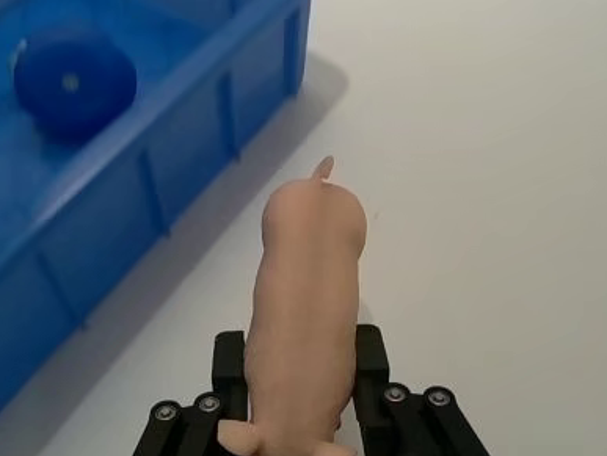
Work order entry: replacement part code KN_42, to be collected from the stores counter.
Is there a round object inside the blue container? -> Yes, a round blue object is inside the container.
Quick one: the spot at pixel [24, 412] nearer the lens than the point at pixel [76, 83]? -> Yes
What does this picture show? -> A black gripper holds a pinkish-tan toy pig over a white surface, next to a blue plastic bin with a round blue object in it.
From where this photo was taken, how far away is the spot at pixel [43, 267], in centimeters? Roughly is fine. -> 18cm
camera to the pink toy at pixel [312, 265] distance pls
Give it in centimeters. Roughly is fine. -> 16cm
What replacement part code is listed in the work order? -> KN_42
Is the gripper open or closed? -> Closed around the toy
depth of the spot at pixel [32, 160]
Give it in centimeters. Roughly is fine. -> 26cm
